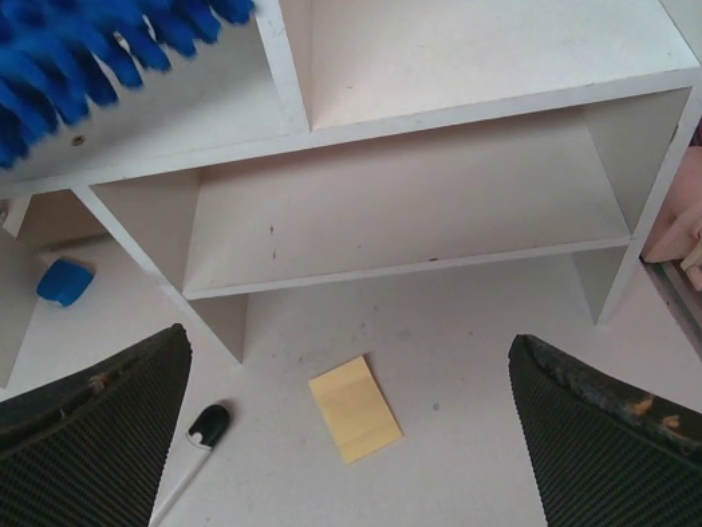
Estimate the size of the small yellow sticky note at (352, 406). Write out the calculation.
Real size ≈ 7.5 cm
Edge pixels: (334, 369), (374, 450)
Apparent size = √((374 − 334)² + (450 − 369)²) = 90 px
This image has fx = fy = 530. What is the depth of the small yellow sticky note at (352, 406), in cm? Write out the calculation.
Distance from the camera = focal length × real size / apparent size = 530 × 7.5 / 90 = 44.2 cm
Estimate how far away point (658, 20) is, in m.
0.259
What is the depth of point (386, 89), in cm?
26.7
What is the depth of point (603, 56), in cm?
25.2
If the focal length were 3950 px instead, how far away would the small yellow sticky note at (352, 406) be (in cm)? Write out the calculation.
Distance from the camera = focal length × real size / apparent size = 3950 × 7.5 / 90 = 329.2 cm
